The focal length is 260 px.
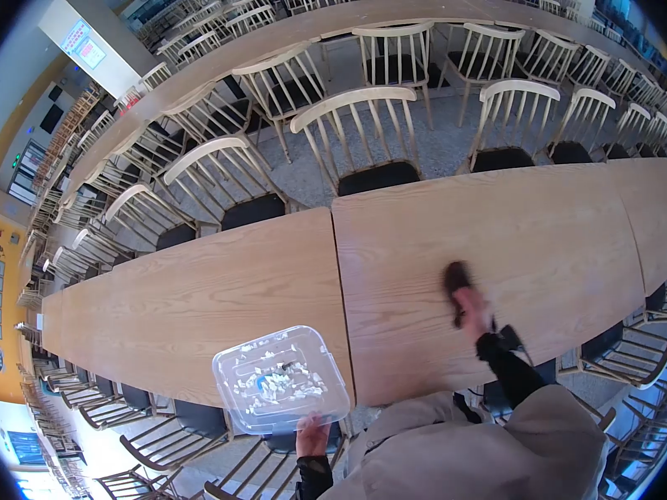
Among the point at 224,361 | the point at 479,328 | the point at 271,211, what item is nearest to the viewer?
the point at 479,328

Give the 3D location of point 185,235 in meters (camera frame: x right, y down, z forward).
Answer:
(-0.882, -0.088, 1.353)

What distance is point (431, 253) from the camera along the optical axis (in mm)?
661

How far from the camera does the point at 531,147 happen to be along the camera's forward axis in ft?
3.234

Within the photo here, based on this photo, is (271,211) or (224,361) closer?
(224,361)

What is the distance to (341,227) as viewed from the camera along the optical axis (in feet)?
2.431

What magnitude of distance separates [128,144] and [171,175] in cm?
100.9

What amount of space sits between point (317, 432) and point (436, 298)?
45.5cm

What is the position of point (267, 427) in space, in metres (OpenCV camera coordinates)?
(-0.182, 0.489, 0.565)

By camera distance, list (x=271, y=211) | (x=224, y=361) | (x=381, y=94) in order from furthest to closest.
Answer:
(x=271, y=211) > (x=381, y=94) > (x=224, y=361)

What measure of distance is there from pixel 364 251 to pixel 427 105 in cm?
135.5

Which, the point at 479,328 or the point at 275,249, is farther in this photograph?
the point at 275,249

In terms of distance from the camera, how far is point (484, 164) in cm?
139.2

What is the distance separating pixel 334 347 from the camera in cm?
66.2

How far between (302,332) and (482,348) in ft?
1.393

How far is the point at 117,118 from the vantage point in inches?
83.16

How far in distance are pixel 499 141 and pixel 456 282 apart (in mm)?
894

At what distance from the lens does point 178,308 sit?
0.816m

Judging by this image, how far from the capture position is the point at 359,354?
0.641 metres

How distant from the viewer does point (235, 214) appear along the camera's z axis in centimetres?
126.7

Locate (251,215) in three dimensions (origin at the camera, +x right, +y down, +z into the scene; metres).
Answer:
(-0.411, -0.172, 1.236)

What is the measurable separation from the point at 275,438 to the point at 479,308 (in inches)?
41.39

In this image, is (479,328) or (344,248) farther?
(344,248)
